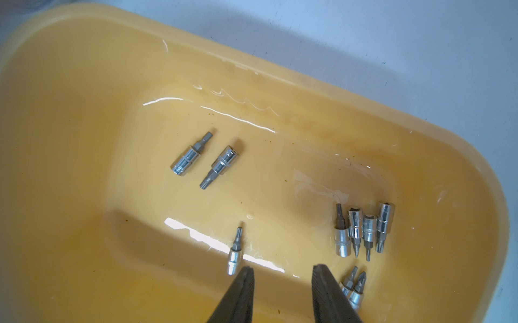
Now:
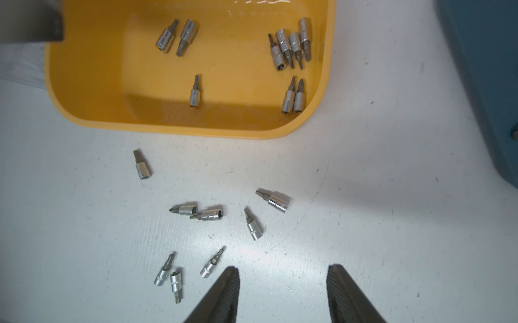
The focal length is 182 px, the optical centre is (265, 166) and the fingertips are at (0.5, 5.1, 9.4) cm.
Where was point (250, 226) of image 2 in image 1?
out of view
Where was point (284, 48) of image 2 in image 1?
[354, 234]
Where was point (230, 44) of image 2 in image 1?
[280, 193]
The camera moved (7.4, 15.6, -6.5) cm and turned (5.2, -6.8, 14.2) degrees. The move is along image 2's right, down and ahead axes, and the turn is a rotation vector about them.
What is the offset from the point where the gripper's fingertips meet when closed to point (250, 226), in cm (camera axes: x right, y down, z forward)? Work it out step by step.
Same point in image 1: out of view, so can't triangulate
Estimated depth ≈ 19.2 cm
Right of the camera ≈ -1.6 cm
Down from the camera ≈ 6.0 cm
Offset = (right, down, depth) - fingertips = (-1.6, 6.0, 19.2) - (0.5, 5.1, 9.4) = (-2.1, 0.9, 9.8) cm
Between the fingers? no
